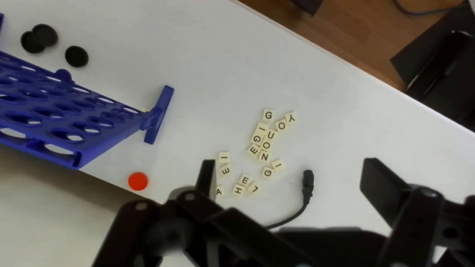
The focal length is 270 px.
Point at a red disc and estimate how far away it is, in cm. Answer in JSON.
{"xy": [138, 181], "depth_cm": 46.9}
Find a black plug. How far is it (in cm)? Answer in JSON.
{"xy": [308, 184], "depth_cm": 46.8}
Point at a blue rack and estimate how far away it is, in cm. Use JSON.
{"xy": [107, 134], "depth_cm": 28.0}
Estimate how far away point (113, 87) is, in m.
0.436
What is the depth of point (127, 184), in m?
0.473
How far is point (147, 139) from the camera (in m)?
0.448
